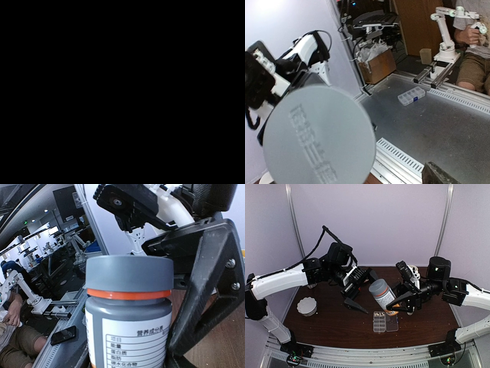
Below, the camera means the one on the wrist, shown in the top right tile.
| shift to point the gripper at the cap seen at [319, 141] | Left: 1.9 cm, up: 5.1 cm. |
